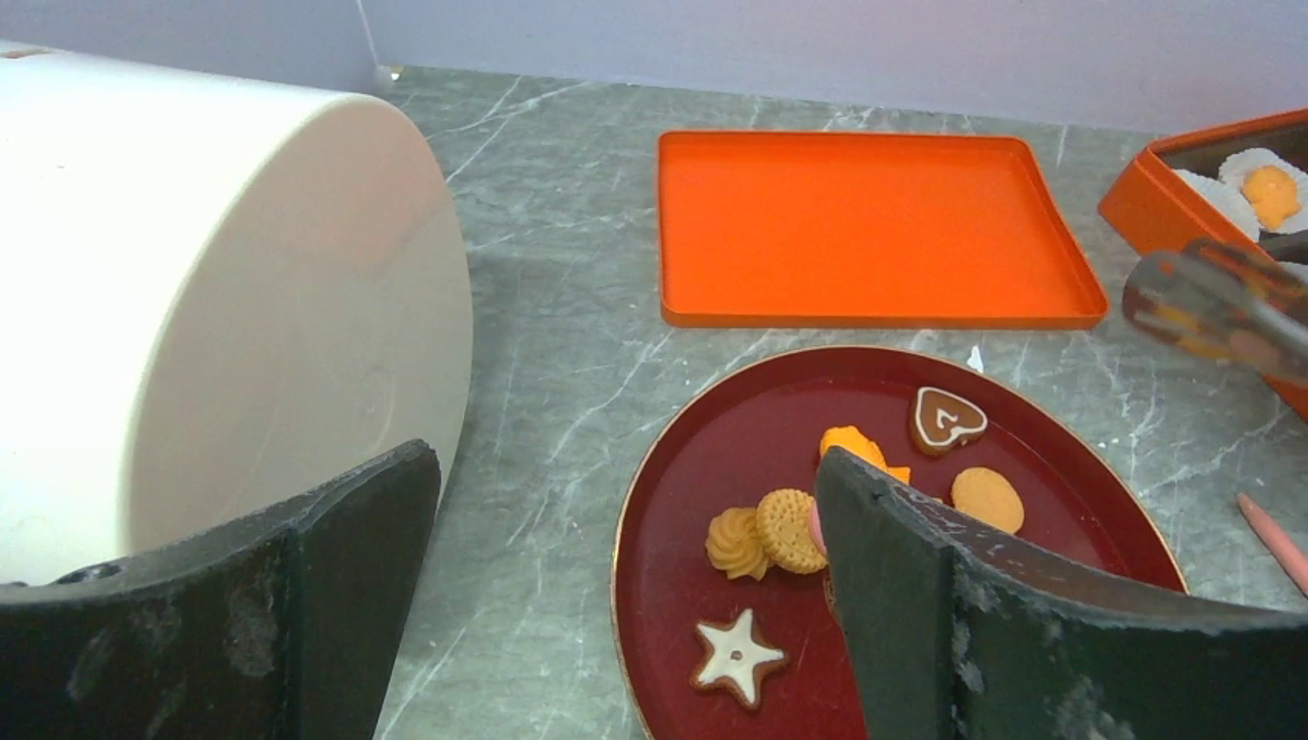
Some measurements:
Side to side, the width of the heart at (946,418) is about 4.8 centimetres.
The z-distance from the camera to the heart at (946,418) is 41.5 centimetres.
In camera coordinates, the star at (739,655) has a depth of 33.3 centimetres.
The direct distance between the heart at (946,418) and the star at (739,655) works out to 19.8 centimetres.
